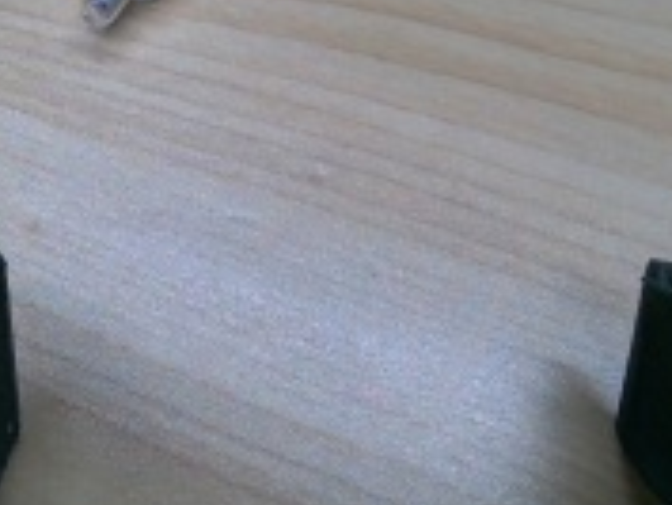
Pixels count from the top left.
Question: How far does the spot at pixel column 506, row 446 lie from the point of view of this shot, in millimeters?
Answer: The spot at pixel column 506, row 446 sits about 104 mm away.

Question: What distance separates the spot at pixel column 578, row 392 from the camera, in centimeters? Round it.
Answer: Roughly 11 cm from the viewpoint.

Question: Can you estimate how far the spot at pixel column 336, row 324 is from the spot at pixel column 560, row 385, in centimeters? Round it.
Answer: Somewhere around 3 cm.

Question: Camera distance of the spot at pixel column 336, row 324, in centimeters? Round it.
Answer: The depth is 11 cm.

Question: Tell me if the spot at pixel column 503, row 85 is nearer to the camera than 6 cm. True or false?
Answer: false

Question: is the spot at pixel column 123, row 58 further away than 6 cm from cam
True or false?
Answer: true

